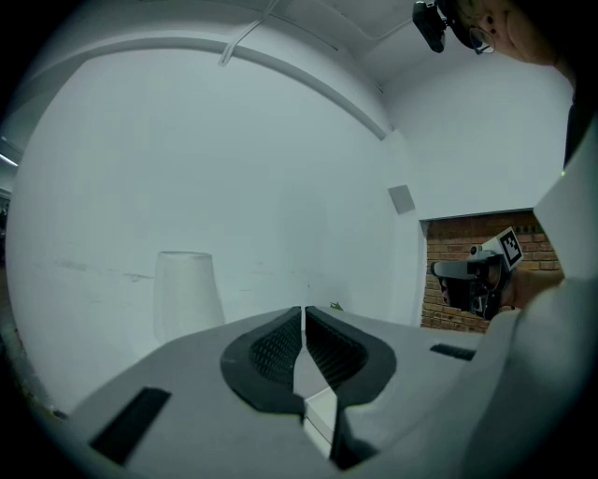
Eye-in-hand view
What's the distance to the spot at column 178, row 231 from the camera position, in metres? 0.329 m or so.
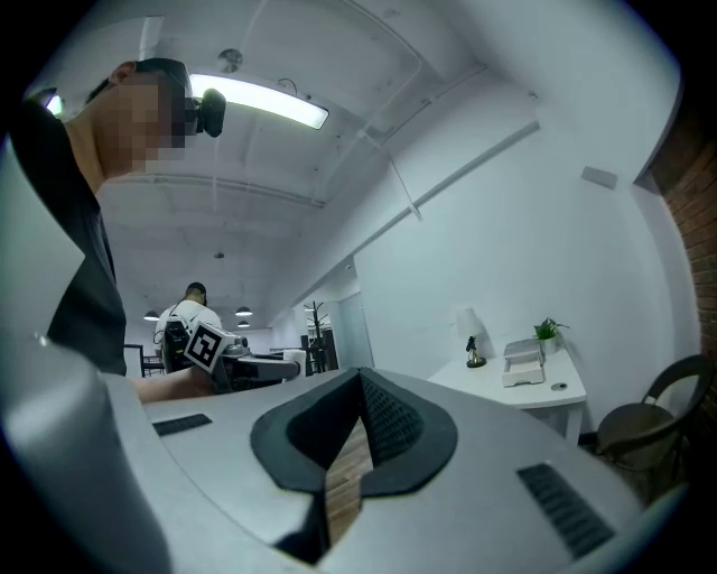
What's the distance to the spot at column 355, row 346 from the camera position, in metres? 4.731 m or so.
